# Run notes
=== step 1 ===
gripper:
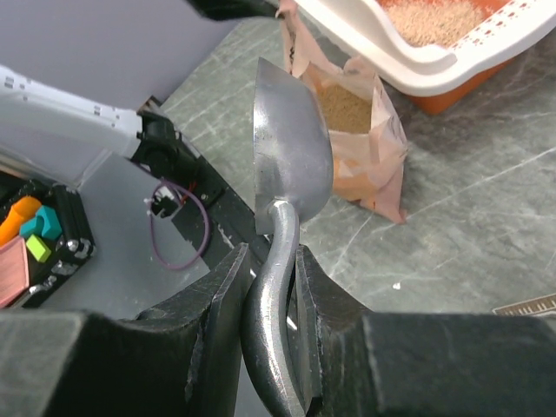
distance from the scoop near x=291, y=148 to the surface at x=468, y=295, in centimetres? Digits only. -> 35.2
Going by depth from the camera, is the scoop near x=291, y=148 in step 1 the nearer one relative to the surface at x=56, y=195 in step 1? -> Yes
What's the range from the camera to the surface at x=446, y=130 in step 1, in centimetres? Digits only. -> 49.2
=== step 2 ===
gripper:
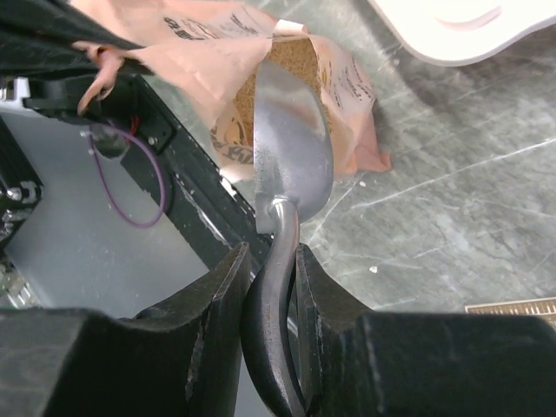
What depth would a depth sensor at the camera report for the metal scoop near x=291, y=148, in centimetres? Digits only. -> 15.8
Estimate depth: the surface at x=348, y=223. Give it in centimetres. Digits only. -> 42.7
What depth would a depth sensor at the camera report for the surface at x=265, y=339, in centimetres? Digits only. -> 10.5
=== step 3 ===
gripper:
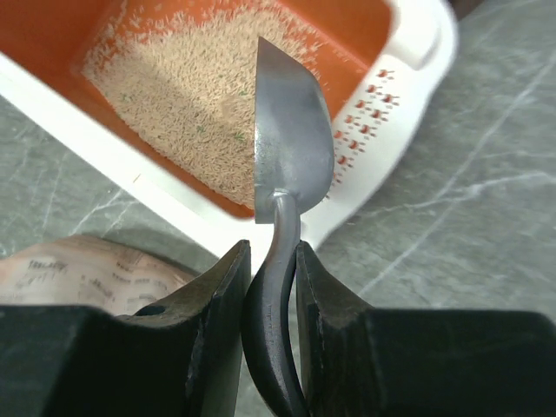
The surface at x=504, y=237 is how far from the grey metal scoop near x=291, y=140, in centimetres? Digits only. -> 34.7
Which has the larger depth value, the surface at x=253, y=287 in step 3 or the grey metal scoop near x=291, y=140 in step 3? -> grey metal scoop near x=291, y=140 in step 3
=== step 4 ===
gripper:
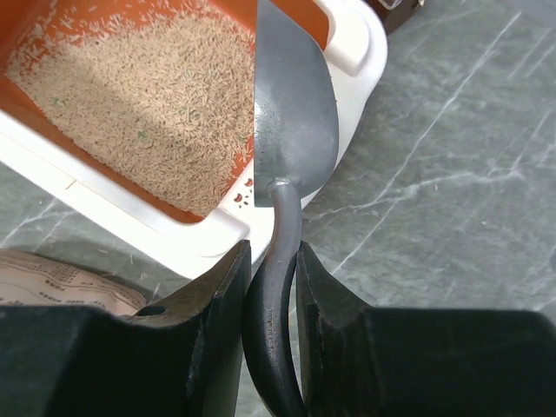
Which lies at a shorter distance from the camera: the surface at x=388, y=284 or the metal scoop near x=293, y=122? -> metal scoop near x=293, y=122
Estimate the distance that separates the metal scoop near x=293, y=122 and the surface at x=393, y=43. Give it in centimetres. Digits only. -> 34.8
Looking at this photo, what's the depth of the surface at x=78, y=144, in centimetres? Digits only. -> 35.7
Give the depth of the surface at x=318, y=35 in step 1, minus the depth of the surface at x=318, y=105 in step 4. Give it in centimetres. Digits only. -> 53.2
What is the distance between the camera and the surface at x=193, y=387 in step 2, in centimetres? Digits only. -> 6.5
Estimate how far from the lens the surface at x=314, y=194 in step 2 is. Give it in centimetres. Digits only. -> 16.4
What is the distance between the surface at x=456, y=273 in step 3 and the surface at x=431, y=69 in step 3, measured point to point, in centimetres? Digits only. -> 23.4
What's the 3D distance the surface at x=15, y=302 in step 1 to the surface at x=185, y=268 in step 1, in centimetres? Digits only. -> 36.3
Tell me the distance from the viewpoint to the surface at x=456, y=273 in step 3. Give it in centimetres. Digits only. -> 39.1
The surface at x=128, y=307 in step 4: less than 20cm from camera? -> No
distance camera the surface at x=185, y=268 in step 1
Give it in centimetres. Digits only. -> 59.4
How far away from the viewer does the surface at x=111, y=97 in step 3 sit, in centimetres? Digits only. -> 39.1
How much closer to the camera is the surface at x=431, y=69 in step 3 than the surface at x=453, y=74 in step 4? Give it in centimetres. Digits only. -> 14.6
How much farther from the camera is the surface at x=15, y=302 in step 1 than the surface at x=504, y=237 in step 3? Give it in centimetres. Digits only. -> 26.5
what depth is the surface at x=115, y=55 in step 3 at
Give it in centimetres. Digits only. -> 39.6
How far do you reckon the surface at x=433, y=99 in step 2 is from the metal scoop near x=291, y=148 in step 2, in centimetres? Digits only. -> 28.4
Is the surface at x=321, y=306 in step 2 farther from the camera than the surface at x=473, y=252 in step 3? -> No
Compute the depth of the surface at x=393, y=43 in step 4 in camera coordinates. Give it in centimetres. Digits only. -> 41.9
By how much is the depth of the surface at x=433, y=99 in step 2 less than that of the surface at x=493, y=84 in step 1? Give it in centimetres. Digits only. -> 11.6
